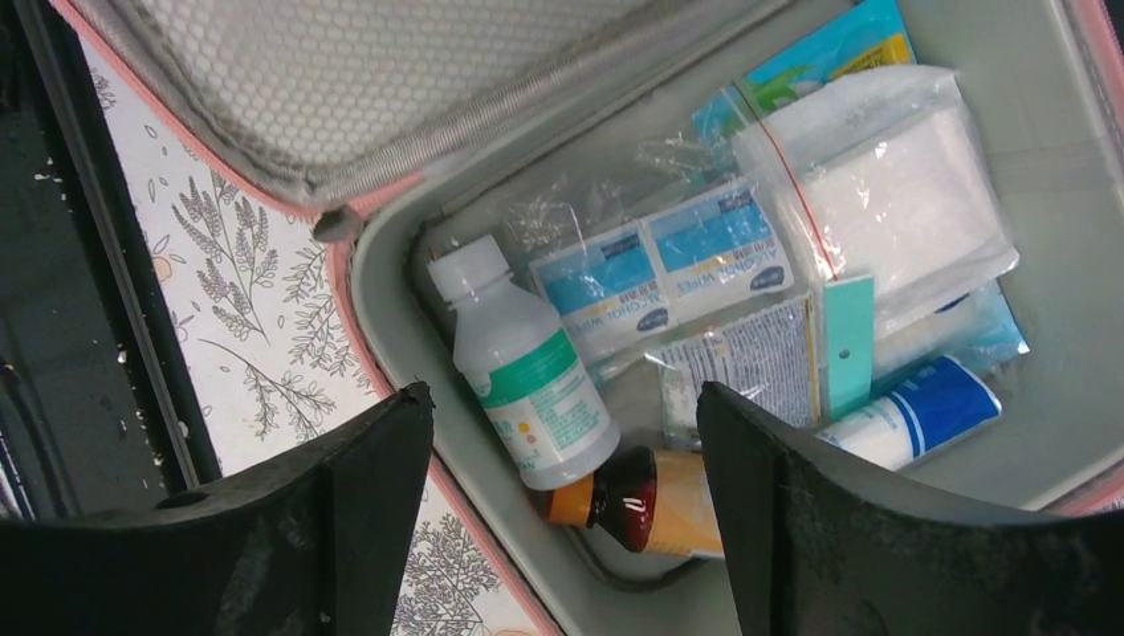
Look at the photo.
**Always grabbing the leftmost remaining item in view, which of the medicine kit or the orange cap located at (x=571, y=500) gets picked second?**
The medicine kit.

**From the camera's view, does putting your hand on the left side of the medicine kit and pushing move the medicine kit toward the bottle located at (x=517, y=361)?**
No.

